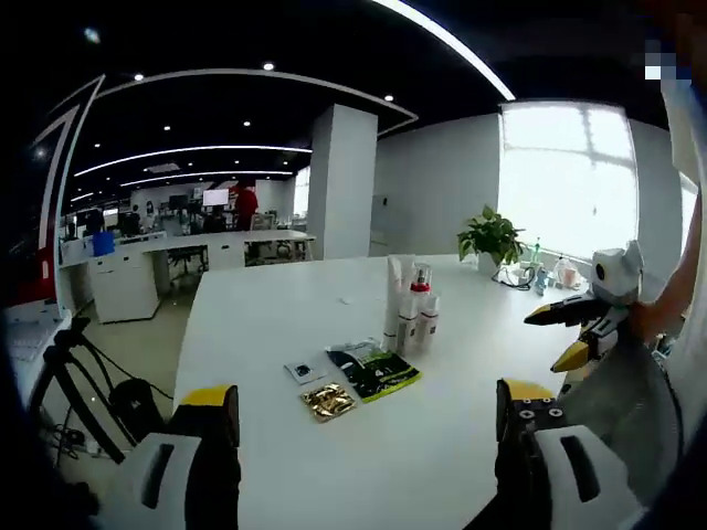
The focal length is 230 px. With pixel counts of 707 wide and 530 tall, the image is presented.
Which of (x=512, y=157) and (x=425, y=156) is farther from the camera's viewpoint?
(x=425, y=156)

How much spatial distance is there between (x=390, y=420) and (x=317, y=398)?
0.110m

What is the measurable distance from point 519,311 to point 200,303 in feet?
3.356

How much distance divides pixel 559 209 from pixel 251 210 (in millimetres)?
4503

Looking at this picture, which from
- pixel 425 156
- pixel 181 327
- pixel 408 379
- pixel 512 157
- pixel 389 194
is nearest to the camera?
pixel 408 379

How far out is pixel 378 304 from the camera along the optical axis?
68.2 cm

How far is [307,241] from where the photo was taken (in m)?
2.639

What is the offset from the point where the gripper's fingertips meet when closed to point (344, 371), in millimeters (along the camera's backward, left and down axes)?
(-243, 32, 103)

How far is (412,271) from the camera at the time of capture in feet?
1.393

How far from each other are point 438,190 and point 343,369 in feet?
10.060

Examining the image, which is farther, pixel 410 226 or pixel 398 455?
pixel 410 226

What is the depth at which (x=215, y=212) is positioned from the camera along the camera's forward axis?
3.636 metres

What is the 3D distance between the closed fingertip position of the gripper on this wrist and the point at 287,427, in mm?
206

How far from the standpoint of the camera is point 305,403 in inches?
11.49

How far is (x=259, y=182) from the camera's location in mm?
5230

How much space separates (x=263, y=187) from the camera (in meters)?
5.314

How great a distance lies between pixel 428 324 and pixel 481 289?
1.914 ft

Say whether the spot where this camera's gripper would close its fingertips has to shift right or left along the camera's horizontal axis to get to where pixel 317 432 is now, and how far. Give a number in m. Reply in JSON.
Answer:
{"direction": "left", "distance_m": 0.056}

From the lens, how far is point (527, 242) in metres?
2.073

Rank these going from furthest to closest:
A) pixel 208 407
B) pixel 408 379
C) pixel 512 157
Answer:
pixel 512 157 → pixel 408 379 → pixel 208 407

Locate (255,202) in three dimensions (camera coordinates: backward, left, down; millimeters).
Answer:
(-3722, 1960, -1389)

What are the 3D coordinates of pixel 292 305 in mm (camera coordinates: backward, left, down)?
(-632, 203, 72)

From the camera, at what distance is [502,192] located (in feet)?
7.325

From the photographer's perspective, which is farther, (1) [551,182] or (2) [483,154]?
(2) [483,154]

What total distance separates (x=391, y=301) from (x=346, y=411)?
8.19 inches

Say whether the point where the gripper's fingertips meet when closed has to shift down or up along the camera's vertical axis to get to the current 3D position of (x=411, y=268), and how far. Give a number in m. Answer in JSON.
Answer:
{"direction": "up", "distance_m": 0.070}

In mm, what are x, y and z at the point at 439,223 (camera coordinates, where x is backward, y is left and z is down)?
(-2965, -1000, -754)
